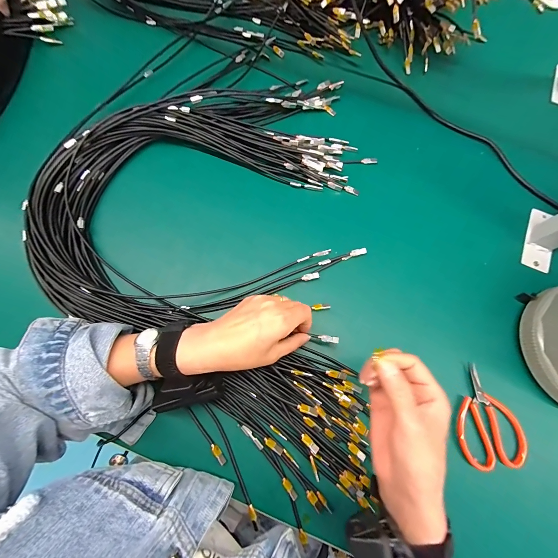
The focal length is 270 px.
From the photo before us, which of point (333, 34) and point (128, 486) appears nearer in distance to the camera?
point (128, 486)

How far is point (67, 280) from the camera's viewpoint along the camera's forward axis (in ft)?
1.115

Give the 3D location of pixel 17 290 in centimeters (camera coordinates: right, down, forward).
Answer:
(-78.6, 3.7, 83.1)

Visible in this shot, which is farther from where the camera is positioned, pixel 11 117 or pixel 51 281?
pixel 11 117

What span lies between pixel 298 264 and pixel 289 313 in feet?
0.397

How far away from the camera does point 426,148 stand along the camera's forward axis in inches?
17.33

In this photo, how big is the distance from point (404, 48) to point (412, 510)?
69.1cm

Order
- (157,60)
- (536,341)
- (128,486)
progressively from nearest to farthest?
(128,486), (536,341), (157,60)

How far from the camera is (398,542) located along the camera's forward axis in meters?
0.199

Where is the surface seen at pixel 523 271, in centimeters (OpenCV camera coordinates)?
(35.1, -1.0, 37.2)

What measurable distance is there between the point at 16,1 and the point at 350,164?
0.649 meters

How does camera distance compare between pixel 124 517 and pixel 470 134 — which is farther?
pixel 470 134

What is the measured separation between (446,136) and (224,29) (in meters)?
0.461

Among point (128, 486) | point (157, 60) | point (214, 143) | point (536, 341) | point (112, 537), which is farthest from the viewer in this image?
point (157, 60)

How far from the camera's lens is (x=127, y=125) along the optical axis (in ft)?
1.340

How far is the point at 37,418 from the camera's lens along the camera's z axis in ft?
0.779

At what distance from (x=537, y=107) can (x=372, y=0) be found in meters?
0.375

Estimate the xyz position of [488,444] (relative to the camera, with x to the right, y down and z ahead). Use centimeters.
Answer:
(24.5, 19.3, 29.8)

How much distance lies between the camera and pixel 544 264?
374 millimetres

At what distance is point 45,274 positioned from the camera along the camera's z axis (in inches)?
14.32

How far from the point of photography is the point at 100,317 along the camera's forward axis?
1.091 ft

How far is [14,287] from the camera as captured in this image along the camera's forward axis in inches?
32.22

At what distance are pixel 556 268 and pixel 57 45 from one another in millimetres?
917
